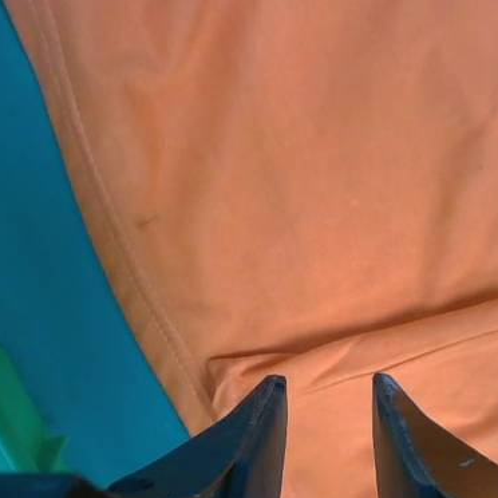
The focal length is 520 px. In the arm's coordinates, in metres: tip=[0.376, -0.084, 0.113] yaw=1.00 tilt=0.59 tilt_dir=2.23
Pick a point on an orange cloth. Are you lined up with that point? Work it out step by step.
Orange cloth: pixel (473, 198)
Where the gripper would land: (286, 301)
Error right in the picture ≈ 0.085 m
Error up in the picture ≈ 0.042 m
Picture right, in the arm's axes = (cos(yaw), sin(yaw)) = (cos(1.00), sin(1.00)) = (0.540, 0.841)
Picture up, in the arm's axes = (-sin(yaw), cos(yaw)) = (-0.841, 0.540)
Move = error right × picture right + error up × picture up = 0.085 × (0.540, 0.841) + 0.042 × (-0.841, 0.540) = (0.011, 0.094) m
Goal = tip + move = (0.376, -0.084) + (0.011, 0.094) = (0.387, 0.010) m
Distance to move = √(0.011² + 0.094²) = 0.095 m
Lined up (within 0.02 m)? 0.095 ≥ 0.02, so no
